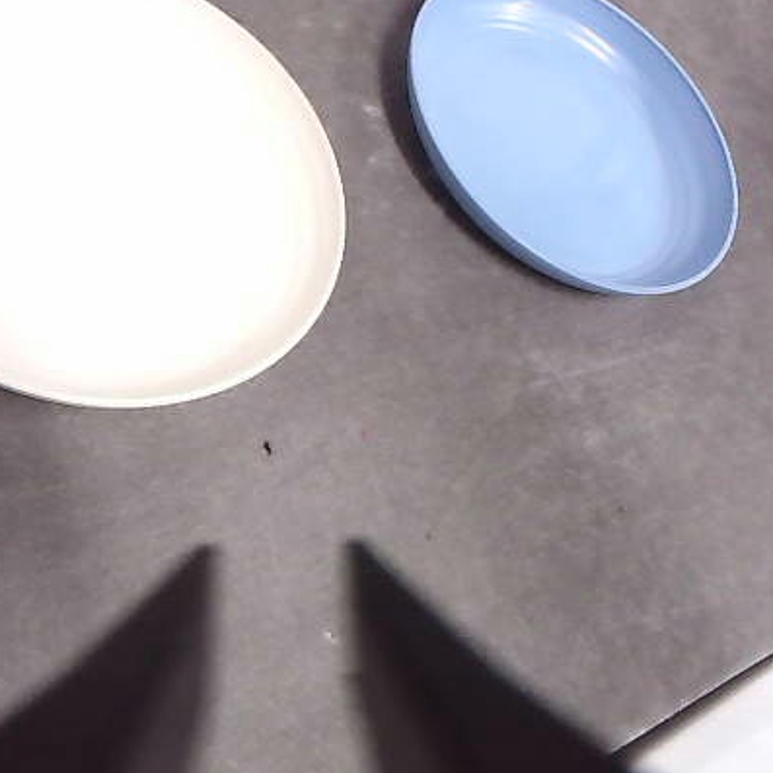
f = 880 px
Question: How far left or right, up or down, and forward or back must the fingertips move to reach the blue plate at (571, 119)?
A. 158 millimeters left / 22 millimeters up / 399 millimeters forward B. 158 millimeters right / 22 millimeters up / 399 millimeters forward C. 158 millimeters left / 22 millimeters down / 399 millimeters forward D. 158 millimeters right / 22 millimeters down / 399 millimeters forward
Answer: B

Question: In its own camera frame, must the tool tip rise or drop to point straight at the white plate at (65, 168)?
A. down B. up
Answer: B

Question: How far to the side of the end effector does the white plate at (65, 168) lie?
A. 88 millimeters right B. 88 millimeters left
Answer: B

